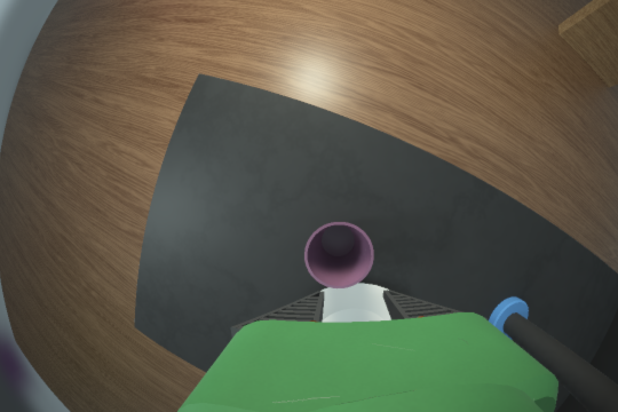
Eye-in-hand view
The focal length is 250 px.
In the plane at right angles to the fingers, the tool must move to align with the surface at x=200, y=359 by 26.4 centimeters to the left and 25.0 centimeters down.
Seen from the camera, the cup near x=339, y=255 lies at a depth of 34.8 centimeters.
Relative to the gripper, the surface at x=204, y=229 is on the left.
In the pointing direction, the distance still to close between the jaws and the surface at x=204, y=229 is 21.6 centimeters.
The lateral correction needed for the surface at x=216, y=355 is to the left.
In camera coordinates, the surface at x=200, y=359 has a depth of 37.1 centimeters.
